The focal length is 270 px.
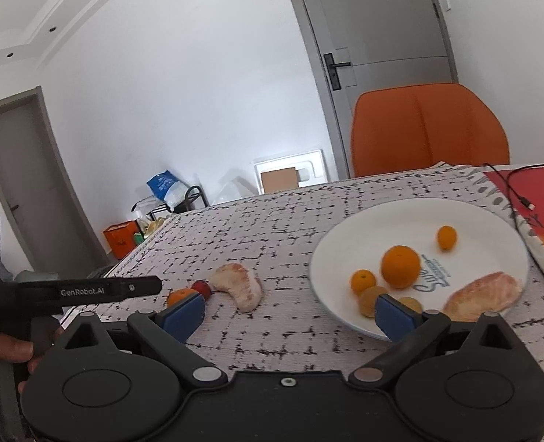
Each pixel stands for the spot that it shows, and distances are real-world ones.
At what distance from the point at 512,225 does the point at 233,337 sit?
33.8 centimetres

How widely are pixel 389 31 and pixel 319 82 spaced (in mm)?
559

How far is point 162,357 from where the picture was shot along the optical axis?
62mm

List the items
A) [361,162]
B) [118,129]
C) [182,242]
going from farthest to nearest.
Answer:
[118,129] > [361,162] > [182,242]

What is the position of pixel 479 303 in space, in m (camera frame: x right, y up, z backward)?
(0.146, -0.057, -0.146)

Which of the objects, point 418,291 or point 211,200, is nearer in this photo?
point 418,291

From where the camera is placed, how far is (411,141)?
665mm

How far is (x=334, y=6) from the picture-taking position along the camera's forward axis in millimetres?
1225

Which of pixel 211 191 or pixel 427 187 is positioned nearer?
pixel 427 187

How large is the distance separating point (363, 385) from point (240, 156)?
1.887m

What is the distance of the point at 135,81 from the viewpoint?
5.718 feet

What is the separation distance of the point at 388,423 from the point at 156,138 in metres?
2.224

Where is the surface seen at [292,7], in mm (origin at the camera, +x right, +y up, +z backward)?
(99, 1301, -1291)

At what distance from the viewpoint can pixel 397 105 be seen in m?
0.660

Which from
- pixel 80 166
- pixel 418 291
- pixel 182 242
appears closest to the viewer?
pixel 418 291

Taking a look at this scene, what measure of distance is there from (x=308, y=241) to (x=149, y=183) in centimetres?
181.1

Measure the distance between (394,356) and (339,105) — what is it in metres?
1.680

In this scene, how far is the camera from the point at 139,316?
83mm

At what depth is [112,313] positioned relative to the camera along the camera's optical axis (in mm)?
334

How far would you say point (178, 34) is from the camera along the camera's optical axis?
1.516m

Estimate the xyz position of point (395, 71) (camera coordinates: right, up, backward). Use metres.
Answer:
(0.712, 0.893, -1.329)

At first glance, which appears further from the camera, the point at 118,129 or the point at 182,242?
the point at 118,129

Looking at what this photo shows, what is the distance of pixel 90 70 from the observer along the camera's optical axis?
5.744 feet
